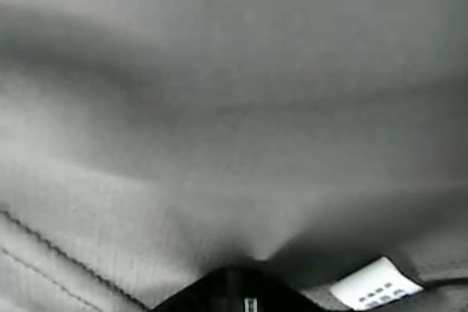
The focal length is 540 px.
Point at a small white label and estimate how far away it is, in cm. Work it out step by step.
Location: (375, 286)
Edges: (337, 299), (403, 273)
Size in the image = sqrt((403 - 337)**2 + (299 - 273)**2) = 71 px
Actual size ~ 2.0 cm
Distance from the camera = focal length * actual size / size in the image = 540 * 2.0 / 71 = 15.2 cm
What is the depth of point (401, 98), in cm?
11.1
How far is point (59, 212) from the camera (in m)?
0.131
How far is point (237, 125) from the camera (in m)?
0.115
